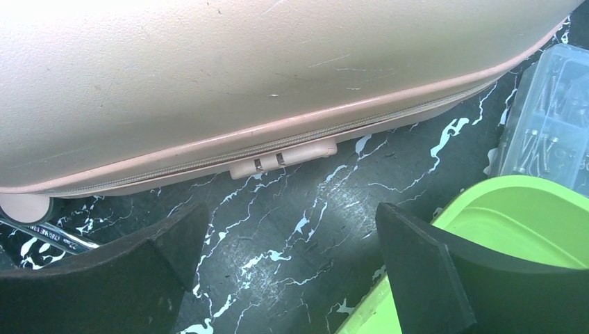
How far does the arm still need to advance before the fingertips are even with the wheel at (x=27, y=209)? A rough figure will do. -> 3 in
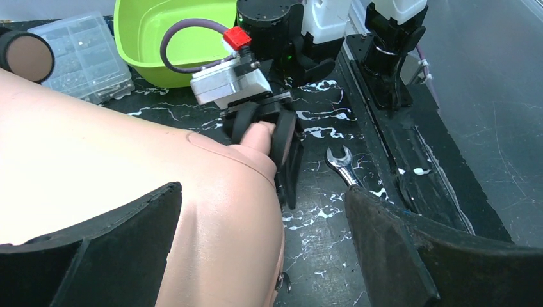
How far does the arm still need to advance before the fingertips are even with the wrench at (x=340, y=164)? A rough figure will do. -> 7 in
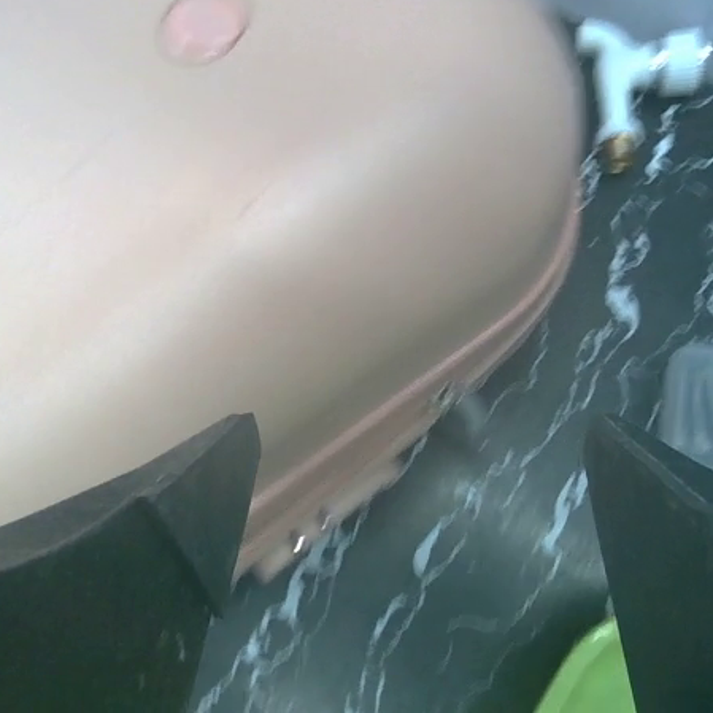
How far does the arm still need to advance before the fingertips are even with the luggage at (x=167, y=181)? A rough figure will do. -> 3 in
